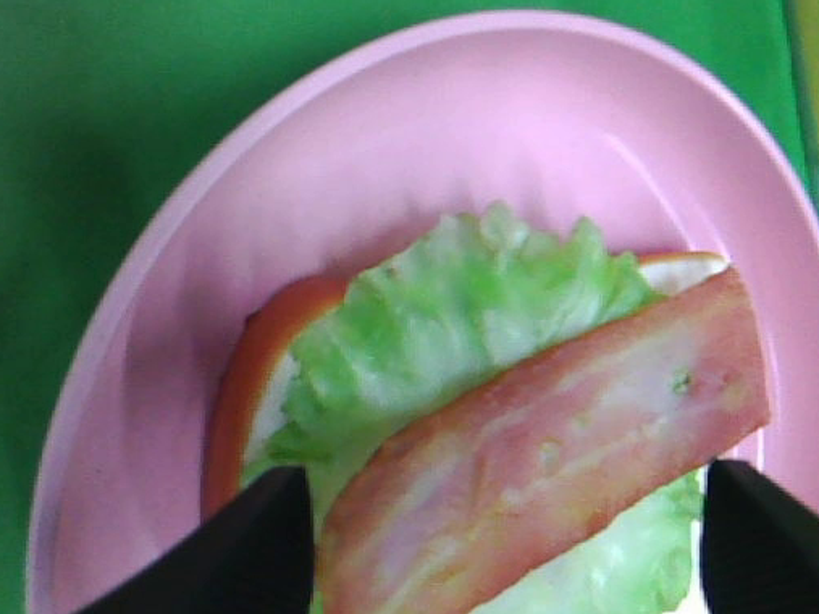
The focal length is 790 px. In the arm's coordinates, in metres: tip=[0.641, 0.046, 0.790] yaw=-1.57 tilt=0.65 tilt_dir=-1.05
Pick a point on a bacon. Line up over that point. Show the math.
Bacon: at (524, 467)
Going straight down, the gripper lands at: (405, 473)
Error right in the picture ~ 0.027 m
Error up in the picture ~ -0.002 m
Picture right, in the arm's axes = (cos(yaw), sin(yaw)) = (cos(-1.57), sin(-1.57)) = (0.001, -1.000)
Picture up, in the arm's axes = (-sin(yaw), cos(yaw)) = (1.000, 0.001)
Move = error right * picture right + error up * picture up = 0.027 * (0.001, -1.000) + (-0.002) * (1.000, 0.001) = (-0.002, -0.027) m
New position = tip + move = (0.641, 0.046) + (-0.002, -0.027) = (0.639, 0.019) m
Length of the move = sqrt((-0.002)**2 + (-0.027)**2) = 0.027 m
Lined up already (within 0.02 m)? 0.027 >= 0.02, so no
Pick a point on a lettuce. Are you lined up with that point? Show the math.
Lettuce: at (487, 290)
Going straight down, the gripper lands at: (405, 473)
Error right in the picture ~ 0.022 m
Error up in the picture ~ 0.034 m
Picture right, in the arm's axes = (cos(yaw), sin(yaw)) = (cos(-1.57), sin(-1.57)) = (0.001, -1.000)
Picture up, in the arm's axes = (-sin(yaw), cos(yaw)) = (1.000, 0.001)
Move = error right * picture right + error up * picture up = 0.022 * (0.001, -1.000) + 0.034 * (1.000, 0.001) = (0.034, -0.022) m
New position = tip + move = (0.641, 0.046) + (0.034, -0.022) = (0.675, 0.024) m
Length of the move = sqrt(0.034**2 + (-0.022)**2) = 0.040 m
Lined up (within 0.02 m)? 0.040 >= 0.02, so no
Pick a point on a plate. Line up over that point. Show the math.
Plate: at (559, 115)
Going straight down, the gripper lands at: (405, 473)
Error right in the picture ~ 0.050 m
Error up in the picture ~ 0.074 m
Picture right, in the arm's axes = (cos(yaw), sin(yaw)) = (cos(-1.57), sin(-1.57)) = (0.001, -1.000)
Picture up, in the arm's axes = (-sin(yaw), cos(yaw)) = (1.000, 0.001)
Move = error right * picture right + error up * picture up = 0.050 * (0.001, -1.000) + 0.074 * (1.000, 0.001) = (0.074, -0.050) m
New position = tip + move = (0.641, 0.046) + (0.074, -0.050) = (0.715, -0.004) m
Length of the move = sqrt(0.074**2 + (-0.050)**2) = 0.089 m
Lined up already (within 0.02 m)? 0.089 >= 0.02, so no
